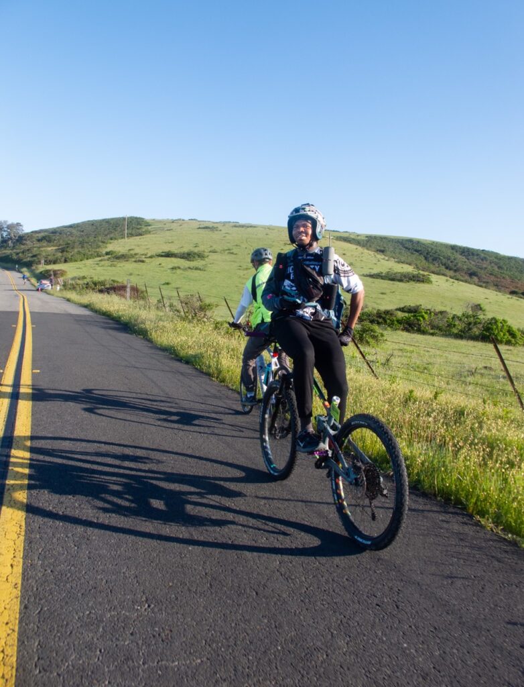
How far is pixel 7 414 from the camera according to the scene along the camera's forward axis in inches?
244

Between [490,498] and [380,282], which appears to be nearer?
[490,498]

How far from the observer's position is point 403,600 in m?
2.88

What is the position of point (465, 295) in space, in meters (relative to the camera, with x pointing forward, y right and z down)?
(63.31, 23.37, -5.50)

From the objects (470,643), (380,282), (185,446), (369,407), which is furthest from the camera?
(380,282)

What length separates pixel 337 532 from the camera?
12.0 feet

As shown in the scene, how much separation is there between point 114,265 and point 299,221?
70.4m

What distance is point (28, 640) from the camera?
2.38 metres

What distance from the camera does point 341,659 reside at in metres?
2.37

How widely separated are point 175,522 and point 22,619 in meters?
1.22

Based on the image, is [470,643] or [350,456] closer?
[470,643]

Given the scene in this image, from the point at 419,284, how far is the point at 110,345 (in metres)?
58.9

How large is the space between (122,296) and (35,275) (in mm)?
41237

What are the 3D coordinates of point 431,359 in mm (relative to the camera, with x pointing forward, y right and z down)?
(24688, 7610, 705)

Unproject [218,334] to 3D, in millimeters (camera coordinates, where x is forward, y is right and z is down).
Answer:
(15078, -1183, -248)

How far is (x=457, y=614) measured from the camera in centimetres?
279

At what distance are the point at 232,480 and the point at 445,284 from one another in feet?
233

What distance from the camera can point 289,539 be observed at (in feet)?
11.5

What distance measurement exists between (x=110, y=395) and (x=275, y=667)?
19.1 feet

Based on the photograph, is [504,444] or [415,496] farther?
[504,444]

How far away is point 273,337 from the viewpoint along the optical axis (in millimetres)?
4930

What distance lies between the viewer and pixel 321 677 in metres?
2.26

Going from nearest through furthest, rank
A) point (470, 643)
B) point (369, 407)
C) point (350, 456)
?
point (470, 643) < point (350, 456) < point (369, 407)
